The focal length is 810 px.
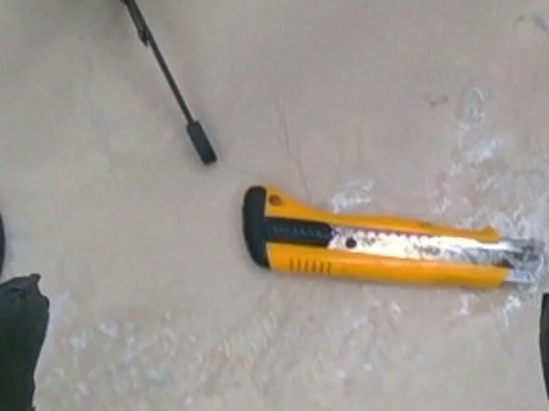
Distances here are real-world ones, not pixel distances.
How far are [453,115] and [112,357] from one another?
204mm

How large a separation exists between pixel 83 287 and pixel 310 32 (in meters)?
0.171

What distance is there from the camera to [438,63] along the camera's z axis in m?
0.415

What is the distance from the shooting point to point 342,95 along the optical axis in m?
0.413

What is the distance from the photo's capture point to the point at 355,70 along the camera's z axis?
41.6 cm

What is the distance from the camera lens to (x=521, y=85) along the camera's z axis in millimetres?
410

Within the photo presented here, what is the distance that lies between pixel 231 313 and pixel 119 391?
0.061 metres

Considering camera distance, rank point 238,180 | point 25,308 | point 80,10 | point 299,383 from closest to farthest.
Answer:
1. point 25,308
2. point 299,383
3. point 238,180
4. point 80,10

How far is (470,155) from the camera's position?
40.2 centimetres

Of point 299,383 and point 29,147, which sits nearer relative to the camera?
point 299,383

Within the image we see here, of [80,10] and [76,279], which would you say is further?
[80,10]

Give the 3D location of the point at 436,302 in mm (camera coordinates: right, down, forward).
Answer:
(78, 46, 385)

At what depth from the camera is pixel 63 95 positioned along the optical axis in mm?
421

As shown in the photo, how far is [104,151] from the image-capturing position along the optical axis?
412 mm

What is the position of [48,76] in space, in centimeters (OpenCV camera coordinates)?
(-11.6, -6.7, 42.4)

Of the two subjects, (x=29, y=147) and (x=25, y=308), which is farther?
(x=29, y=147)

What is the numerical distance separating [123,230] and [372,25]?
0.165m

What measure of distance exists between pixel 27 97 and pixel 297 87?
13.8 centimetres

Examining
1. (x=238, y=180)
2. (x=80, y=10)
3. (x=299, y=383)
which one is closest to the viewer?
(x=299, y=383)

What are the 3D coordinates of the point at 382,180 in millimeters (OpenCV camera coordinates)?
(54, -13, 401)

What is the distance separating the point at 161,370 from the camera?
384mm

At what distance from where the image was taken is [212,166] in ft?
1.336

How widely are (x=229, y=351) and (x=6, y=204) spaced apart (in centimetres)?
13.2
